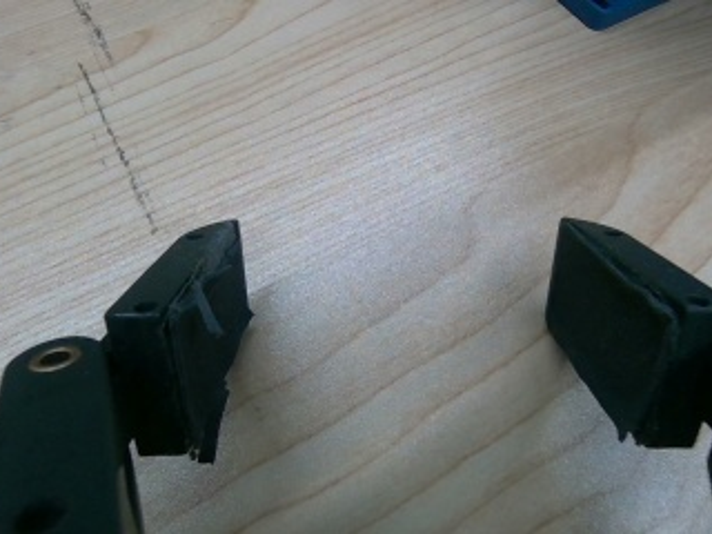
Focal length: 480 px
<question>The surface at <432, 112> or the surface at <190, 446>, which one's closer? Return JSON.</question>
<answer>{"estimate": "surface at <190, 446>"}</answer>
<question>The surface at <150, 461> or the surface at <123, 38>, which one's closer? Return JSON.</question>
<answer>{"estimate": "surface at <150, 461>"}</answer>
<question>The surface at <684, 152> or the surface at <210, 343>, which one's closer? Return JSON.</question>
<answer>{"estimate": "surface at <210, 343>"}</answer>
